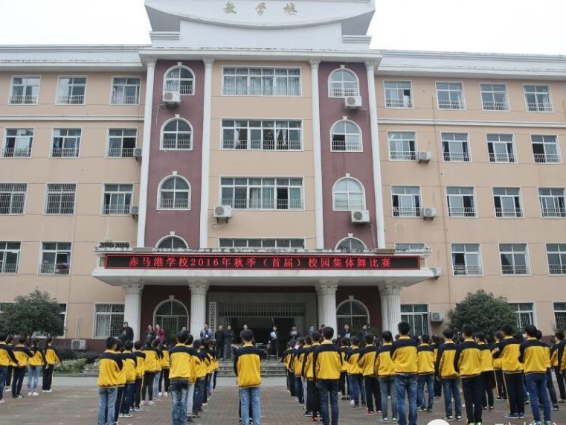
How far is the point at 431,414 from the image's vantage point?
9548 mm

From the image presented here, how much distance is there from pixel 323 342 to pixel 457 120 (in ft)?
62.6

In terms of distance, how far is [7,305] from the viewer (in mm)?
19564

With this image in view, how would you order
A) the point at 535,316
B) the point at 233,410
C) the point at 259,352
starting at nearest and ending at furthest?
the point at 259,352 → the point at 233,410 → the point at 535,316

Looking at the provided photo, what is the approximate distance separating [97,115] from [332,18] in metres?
11.1

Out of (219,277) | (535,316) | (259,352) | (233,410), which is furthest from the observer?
(535,316)

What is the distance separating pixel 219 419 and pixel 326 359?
2819 mm

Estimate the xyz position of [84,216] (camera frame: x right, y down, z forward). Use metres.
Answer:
(-8.30, 0.15, 22.14)

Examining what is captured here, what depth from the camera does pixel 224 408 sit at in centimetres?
1082

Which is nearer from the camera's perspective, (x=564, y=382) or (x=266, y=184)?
(x=564, y=382)

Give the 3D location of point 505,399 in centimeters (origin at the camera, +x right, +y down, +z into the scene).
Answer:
(475, 399, 1169)

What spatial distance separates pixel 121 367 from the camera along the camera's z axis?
26.1ft

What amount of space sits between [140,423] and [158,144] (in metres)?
15.0

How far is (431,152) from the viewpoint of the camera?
2412cm

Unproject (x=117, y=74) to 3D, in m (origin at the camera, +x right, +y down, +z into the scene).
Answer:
(-7.46, -6.21, 23.98)

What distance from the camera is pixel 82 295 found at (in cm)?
2126

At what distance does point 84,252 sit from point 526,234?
18632mm

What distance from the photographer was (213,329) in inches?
819

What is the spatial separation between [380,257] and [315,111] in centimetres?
710

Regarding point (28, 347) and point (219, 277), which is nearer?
point (28, 347)

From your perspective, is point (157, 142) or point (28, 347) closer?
point (28, 347)

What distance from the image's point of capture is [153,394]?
11.7 meters

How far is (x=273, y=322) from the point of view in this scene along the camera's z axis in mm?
21474
